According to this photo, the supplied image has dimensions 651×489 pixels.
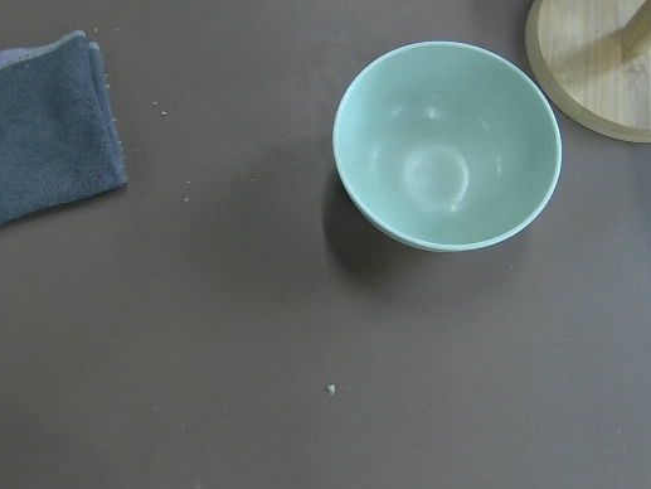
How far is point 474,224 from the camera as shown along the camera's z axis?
1.180 ft

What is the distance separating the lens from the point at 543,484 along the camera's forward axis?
0.349 metres

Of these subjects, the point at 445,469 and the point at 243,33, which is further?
the point at 243,33

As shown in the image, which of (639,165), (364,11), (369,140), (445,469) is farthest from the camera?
(364,11)

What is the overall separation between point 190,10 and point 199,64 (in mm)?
47

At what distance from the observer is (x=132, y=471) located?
1.139ft

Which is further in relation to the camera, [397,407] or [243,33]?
[243,33]

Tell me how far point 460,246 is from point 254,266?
0.134m

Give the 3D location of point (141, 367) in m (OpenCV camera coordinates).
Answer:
(-0.115, 0.077, 0.363)

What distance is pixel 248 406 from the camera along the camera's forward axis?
358 millimetres

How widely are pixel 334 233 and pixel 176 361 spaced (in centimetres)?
12.9

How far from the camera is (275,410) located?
35.7 centimetres

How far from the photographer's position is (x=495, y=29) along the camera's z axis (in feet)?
1.403

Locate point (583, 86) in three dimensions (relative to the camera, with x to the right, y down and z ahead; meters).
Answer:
(0.178, -0.109, 0.404)

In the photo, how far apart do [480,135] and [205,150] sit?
18.5 centimetres

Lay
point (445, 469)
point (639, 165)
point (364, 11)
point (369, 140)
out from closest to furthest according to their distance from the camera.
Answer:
point (445, 469) < point (369, 140) < point (639, 165) < point (364, 11)

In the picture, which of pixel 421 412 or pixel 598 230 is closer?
pixel 421 412

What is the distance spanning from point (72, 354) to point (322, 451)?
16.7cm

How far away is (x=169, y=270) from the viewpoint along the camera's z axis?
1.242ft

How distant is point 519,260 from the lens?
0.384 m

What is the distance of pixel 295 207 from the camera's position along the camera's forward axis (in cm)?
39.0

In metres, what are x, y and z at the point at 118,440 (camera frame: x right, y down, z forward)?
(-0.125, 0.118, 0.351)

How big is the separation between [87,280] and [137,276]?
0.033 m
